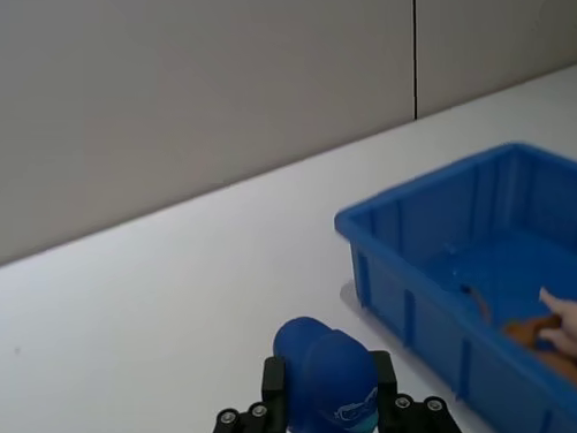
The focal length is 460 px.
Find the distance between the point at (305,196) and the camera. Report lengths in millimeters.
460
What's the depth to the point at (90,390) in millimeters?
279
which one is more distant the point at (552,181) or the point at (522,380)
point at (552,181)
What's the distance from my viewpoint to the point at (320,207) in millimeters?
437
How far is it from the point at (552,181) over to the point at (244,355) in millimeters?
255
